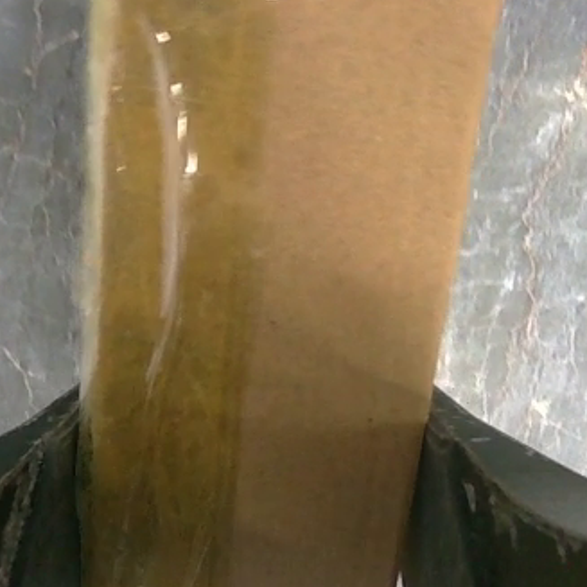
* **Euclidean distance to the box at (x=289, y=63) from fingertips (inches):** 3.0
